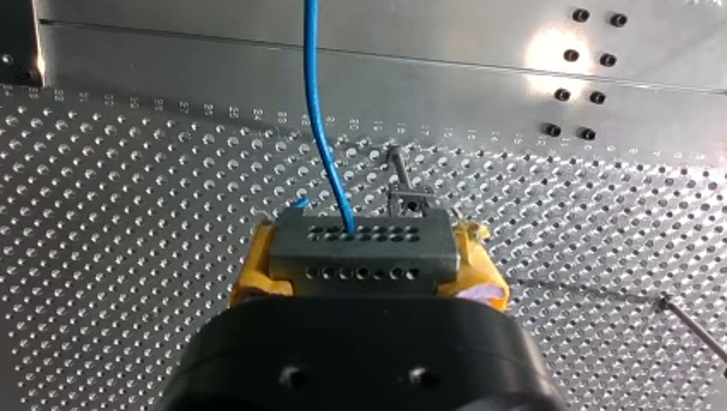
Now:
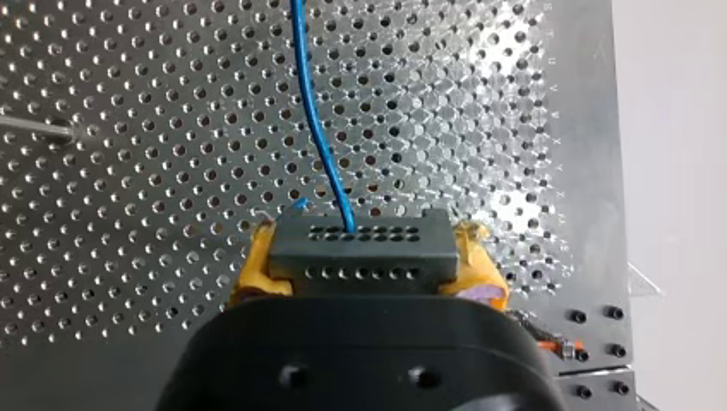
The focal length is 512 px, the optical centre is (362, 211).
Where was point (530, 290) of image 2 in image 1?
out of view
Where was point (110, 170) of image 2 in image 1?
out of view
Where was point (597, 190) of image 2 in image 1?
out of view
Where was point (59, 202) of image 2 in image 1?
out of view
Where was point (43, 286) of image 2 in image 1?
out of view
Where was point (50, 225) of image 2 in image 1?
out of view
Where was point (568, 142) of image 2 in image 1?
out of view
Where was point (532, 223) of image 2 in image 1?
out of view
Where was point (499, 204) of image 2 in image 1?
out of view
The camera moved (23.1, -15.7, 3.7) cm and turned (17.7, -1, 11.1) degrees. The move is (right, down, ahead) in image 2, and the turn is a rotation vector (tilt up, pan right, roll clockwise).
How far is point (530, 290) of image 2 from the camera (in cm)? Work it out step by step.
Match in image 1: out of view, so can't triangulate
Estimated depth ≈ 39.9 cm
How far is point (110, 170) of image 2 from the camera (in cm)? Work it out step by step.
Match in image 1: out of view, so can't triangulate
Estimated depth ≈ 38.2 cm
